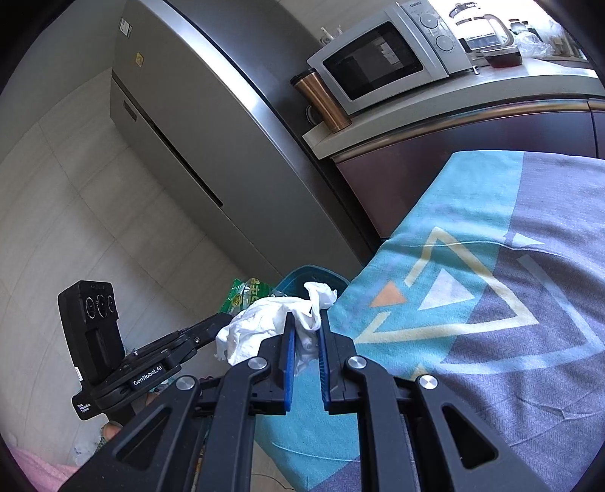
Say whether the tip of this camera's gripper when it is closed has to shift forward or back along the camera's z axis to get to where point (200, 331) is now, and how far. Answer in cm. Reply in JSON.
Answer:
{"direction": "forward", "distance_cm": 5.1}

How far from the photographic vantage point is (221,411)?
51mm

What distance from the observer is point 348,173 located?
61.1 centimetres

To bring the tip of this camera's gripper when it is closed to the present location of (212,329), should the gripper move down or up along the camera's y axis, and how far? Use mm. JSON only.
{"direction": "down", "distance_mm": 22}

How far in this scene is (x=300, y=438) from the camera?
149 millimetres

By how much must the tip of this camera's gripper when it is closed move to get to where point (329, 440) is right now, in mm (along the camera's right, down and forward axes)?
(18, 97, 6)

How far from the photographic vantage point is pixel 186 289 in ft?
4.156

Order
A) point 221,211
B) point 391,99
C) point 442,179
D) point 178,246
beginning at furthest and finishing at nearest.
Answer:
1. point 178,246
2. point 221,211
3. point 391,99
4. point 442,179

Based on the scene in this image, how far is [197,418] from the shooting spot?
0.056 m

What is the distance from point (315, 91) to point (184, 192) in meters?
0.843

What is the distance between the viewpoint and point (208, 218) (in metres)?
1.127

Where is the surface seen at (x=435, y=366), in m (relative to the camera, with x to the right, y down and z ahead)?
(0.090, 0.072, 0.130)

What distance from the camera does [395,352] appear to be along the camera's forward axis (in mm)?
159

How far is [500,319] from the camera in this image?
118 millimetres

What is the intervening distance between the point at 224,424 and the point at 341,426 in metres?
0.132

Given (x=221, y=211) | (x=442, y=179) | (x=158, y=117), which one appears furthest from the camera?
(x=221, y=211)

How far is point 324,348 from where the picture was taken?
0.086 metres

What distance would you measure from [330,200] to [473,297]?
0.566 meters

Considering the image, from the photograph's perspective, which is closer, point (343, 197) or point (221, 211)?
point (343, 197)

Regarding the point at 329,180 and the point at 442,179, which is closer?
the point at 442,179

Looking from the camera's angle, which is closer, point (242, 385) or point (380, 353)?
point (242, 385)

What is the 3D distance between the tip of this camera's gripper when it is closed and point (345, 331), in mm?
91

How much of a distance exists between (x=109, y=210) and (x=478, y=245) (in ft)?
4.960

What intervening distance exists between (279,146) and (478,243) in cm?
53.0

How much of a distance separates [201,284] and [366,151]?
1.204 m

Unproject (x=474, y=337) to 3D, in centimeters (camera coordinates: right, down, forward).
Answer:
(11.8, 5.2, 12.4)

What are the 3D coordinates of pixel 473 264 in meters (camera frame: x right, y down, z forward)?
(0.145, 0.002, 0.160)
